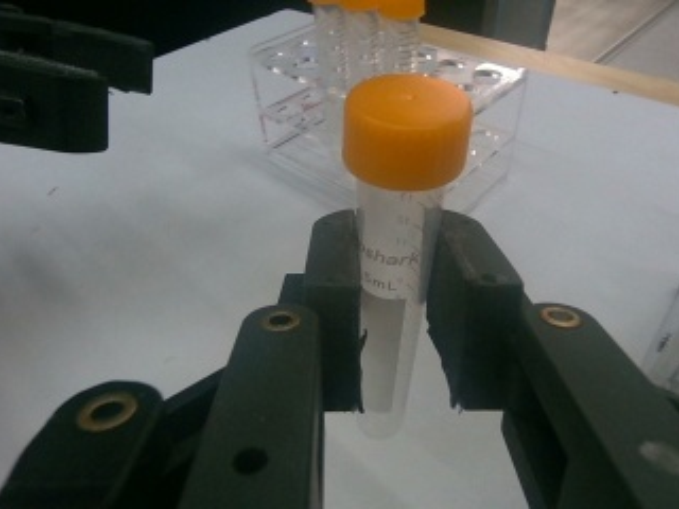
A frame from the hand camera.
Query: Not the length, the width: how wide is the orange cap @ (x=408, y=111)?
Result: 18 millimeters
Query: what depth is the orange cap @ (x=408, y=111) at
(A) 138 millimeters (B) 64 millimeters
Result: (B) 64 millimeters
